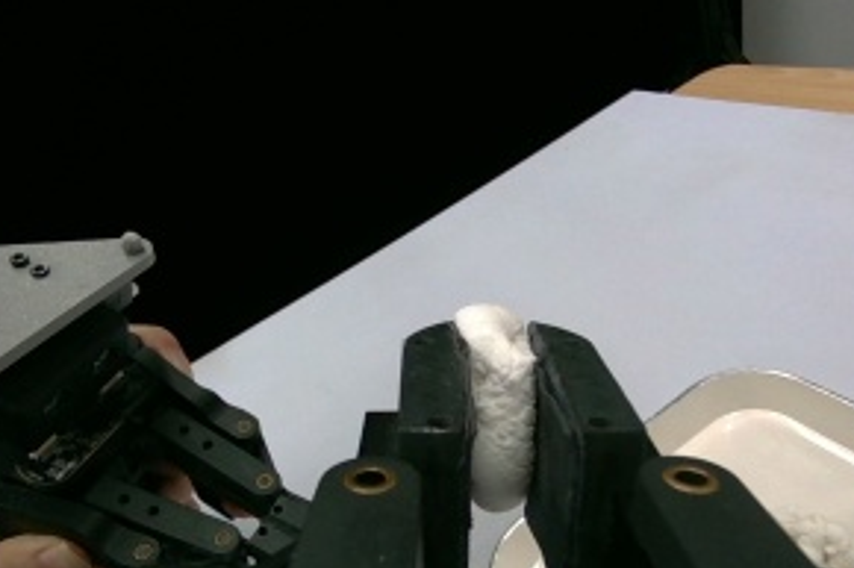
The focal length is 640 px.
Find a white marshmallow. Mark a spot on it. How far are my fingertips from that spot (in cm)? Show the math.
Where the fingertips would meet: at (487, 387), depth: about 11.2 cm
White marshmallow: at (493, 407), depth: about 9.3 cm
Ahead = object depth - fingertip depth = 9.3 - 11.2 = -1.9 cm
Right of the fingertips: about -0.1 cm
Down from the fingertips: about 0.2 cm
Distance = sqrt(ahead^2 + right^2 + down^2) = sqrt((-1.9)^2 + (-0.1)^2 + 0.2^2) = 1.9 cm
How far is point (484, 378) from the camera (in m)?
0.10
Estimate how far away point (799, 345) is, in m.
0.28
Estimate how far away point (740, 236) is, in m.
0.36
